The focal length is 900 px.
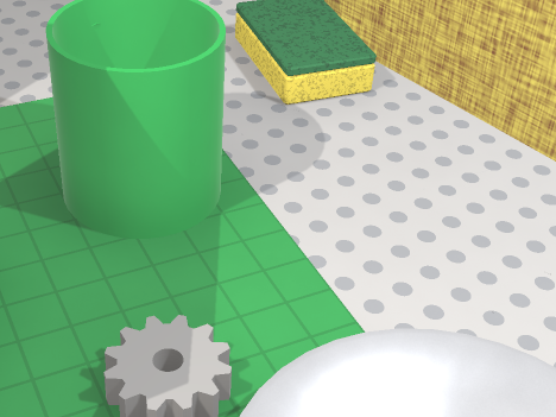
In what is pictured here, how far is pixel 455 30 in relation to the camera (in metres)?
0.88

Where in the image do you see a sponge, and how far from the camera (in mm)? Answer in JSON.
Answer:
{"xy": [304, 48], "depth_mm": 584}

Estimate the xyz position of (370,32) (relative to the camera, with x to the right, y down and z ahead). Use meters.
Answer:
(0.098, -0.187, 0.973)

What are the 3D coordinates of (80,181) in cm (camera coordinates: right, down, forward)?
(-10.0, -1.4, 45.6)

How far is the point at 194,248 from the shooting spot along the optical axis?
18.26 inches

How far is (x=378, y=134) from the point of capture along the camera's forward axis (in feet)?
1.84

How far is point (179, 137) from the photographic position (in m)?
0.44

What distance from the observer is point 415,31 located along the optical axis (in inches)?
36.35

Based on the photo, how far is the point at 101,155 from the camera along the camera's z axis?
0.44 metres

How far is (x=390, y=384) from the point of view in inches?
15.22

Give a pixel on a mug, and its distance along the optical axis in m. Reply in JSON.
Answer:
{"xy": [138, 118], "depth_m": 0.422}

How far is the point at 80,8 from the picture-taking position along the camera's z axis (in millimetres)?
461

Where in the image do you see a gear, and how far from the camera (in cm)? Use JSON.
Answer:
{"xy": [168, 391], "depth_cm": 36.7}
